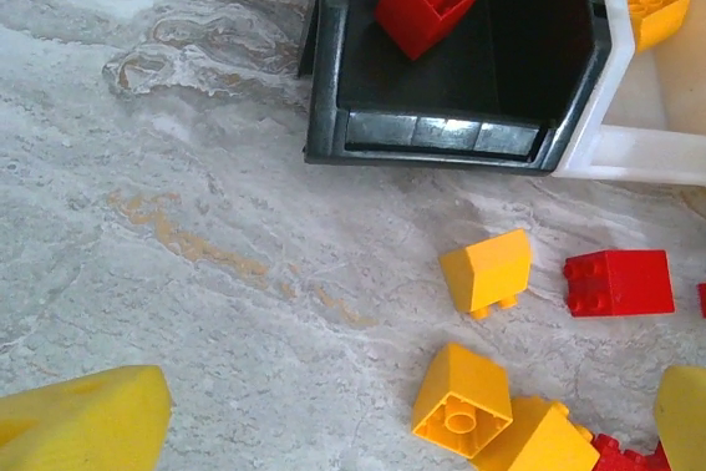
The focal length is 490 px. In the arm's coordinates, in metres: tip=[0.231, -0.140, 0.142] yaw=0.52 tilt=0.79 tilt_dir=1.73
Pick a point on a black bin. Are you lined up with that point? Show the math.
Black bin: pixel (436, 135)
Where the gripper would land if lowered vertically: (311, 370)
Offset right in the image ~ 0.044 m
Offset up in the image ~ 0.098 m
Image right, in the arm's axes = (cos(yaw), sin(yaw)) = (cos(0.52), sin(0.52)) = (0.868, 0.497)
Image up, in the arm's axes = (-sin(yaw), cos(yaw)) = (-0.497, 0.868)
Move = offset right * image right + offset up * image up = 0.044 * (0.868, 0.497) + 0.098 * (-0.497, 0.868) = (-0.011, 0.107) m
Goal = tip + move = (0.231, -0.140) + (-0.011, 0.107) = (0.220, -0.033) m
Length of the move = sqrt((-0.011)**2 + 0.107**2) = 0.108 m
Lined up (within 0.02 m)? 0.108 >= 0.02, so no
